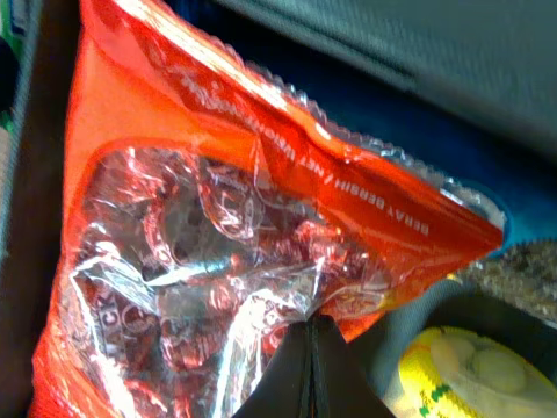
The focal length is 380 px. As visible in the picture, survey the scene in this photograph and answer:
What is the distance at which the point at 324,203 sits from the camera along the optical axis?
0.084 metres

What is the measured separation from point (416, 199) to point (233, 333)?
5.6 cm

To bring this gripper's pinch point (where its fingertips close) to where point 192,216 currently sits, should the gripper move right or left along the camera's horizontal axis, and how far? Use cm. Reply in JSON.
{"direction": "left", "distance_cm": 2.8}

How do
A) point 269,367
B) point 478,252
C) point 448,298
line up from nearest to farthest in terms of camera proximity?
point 269,367 → point 478,252 → point 448,298

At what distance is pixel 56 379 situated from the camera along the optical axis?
119 millimetres

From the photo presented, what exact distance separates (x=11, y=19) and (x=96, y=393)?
141 millimetres

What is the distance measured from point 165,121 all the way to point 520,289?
10.5 cm

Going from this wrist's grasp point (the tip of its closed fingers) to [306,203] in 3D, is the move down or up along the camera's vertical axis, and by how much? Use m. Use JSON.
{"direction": "up", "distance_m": 0.036}

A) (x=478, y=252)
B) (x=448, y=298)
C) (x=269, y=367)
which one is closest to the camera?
(x=269, y=367)

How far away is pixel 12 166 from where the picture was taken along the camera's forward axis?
91 millimetres

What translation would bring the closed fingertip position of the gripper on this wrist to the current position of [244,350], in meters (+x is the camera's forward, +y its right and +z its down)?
(0.002, -0.015, 0.001)

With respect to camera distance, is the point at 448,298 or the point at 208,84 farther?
the point at 448,298

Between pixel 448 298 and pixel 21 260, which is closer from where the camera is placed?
pixel 21 260

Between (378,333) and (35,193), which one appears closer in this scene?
(35,193)

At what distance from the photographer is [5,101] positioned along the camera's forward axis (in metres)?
0.102

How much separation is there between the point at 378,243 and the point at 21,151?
8.5cm

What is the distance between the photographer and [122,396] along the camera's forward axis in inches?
4.23

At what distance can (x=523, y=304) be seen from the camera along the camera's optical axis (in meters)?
0.106

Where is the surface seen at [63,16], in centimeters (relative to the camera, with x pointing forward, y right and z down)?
(8.1, -4.5, -4.0)

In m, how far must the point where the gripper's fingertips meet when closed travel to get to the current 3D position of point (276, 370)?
0.030

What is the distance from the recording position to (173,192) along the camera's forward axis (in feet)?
0.303

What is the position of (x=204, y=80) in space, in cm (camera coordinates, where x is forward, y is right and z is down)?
(8.4, -1.6, -2.8)

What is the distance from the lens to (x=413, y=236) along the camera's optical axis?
0.085m

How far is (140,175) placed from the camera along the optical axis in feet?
0.305

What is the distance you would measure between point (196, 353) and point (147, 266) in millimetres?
27

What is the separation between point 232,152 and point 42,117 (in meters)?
0.045

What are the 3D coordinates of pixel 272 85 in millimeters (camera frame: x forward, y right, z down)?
(81, -1, -27)
